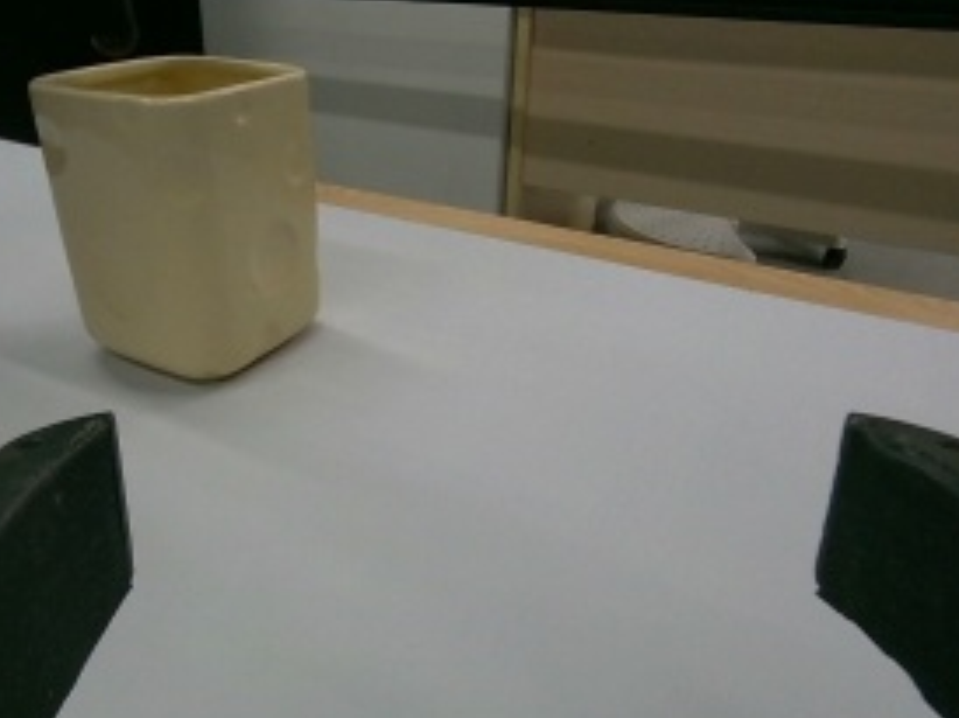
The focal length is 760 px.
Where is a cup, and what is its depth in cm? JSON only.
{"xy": [176, 134], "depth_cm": 24.6}
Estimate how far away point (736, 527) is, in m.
0.23
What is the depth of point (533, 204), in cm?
162.7
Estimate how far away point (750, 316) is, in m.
0.35
